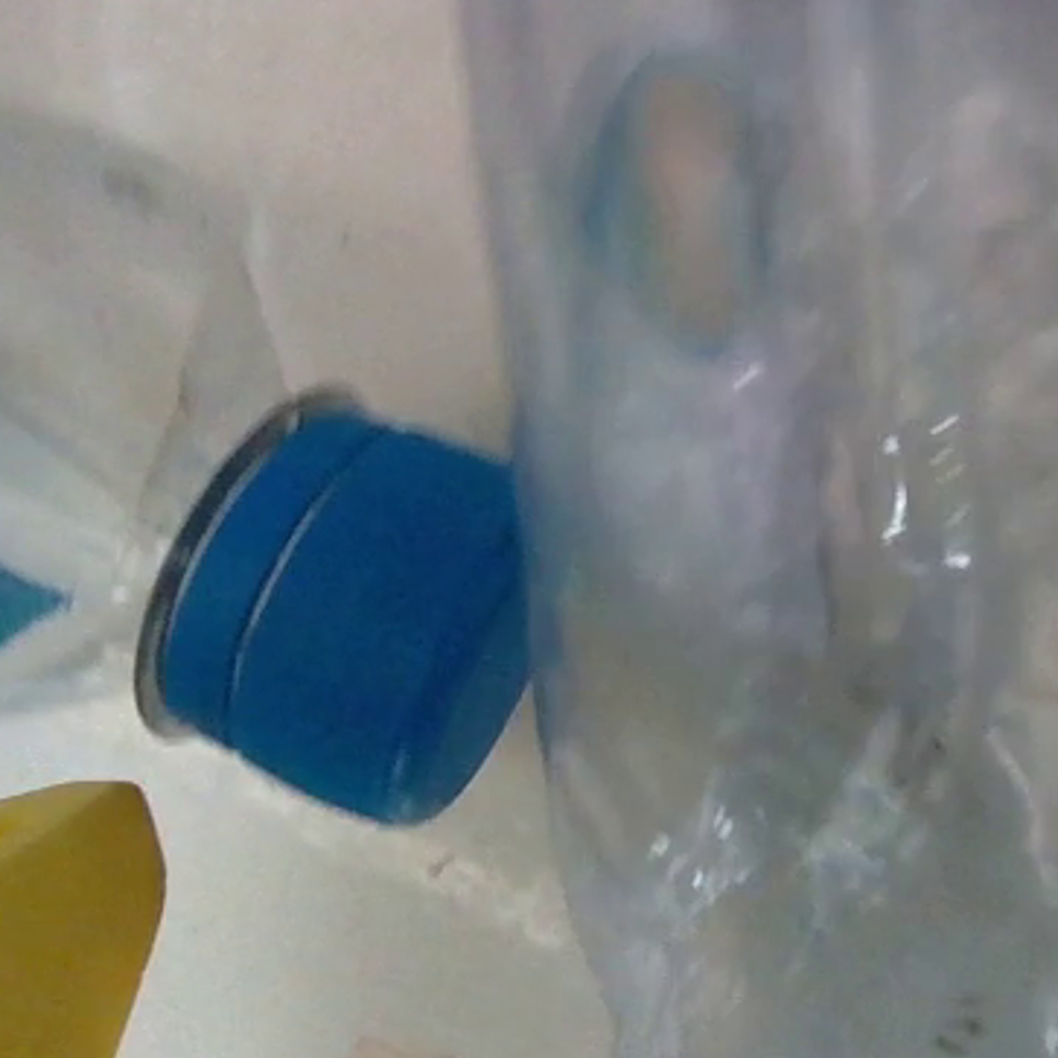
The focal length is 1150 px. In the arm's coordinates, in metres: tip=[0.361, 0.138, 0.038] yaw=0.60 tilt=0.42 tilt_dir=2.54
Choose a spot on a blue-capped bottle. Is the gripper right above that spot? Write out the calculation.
Blue-capped bottle: at (51, 470)
Spot straight below the gripper: (737, 773)
Error right in the picture ≈ -0.080 m
Error up in the picture ≈ 0.026 m
Picture right, in the arm's axes = (cos(yaw), sin(yaw)) = (cos(0.60), sin(0.60)) = (0.825, 0.565)
Picture up, in the arm's axes = (-sin(yaw), cos(yaw)) = (-0.565, 0.825)
Move = error right × picture right + error up × picture up = -0.080 × (0.825, 0.565) + 0.026 × (-0.565, 0.825) = (-0.081, -0.024) m
Target = tip + move = (0.361, 0.138) + (-0.081, -0.024) = (0.280, 0.114) m
Length of the move = √((-0.081)² + (-0.024)²) = 0.084 m
Lined up (within 0.02 m)? 0.084 ≥ 0.02, so no
